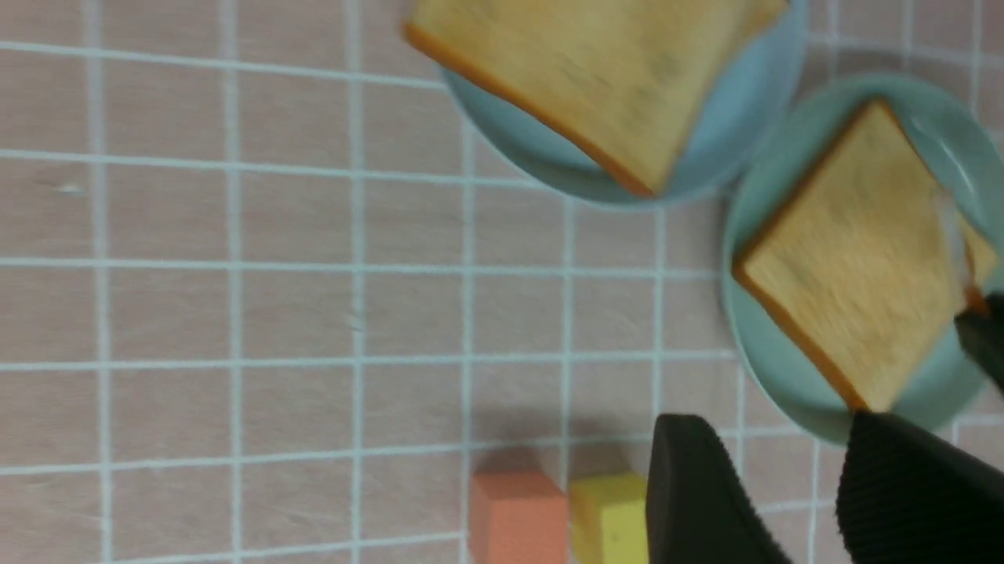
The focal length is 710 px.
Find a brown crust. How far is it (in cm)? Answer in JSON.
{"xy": [423, 41], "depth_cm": 26.1}
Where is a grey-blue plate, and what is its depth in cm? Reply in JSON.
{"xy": [953, 143], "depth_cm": 38.1}
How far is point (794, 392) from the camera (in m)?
0.371
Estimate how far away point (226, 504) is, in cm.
29.3
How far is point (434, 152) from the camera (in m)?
0.311
